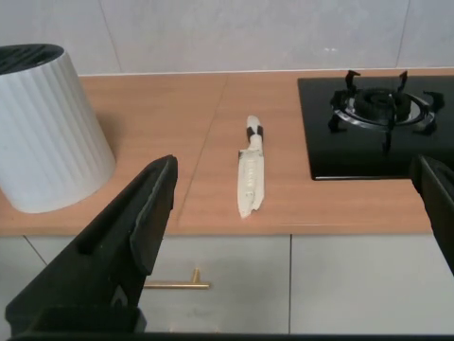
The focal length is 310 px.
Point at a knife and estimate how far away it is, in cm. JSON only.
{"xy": [252, 177], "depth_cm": 46.3}
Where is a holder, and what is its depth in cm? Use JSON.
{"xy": [33, 123], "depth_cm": 38.5}
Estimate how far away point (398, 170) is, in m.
0.483
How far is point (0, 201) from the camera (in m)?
0.461
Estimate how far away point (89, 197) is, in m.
0.464
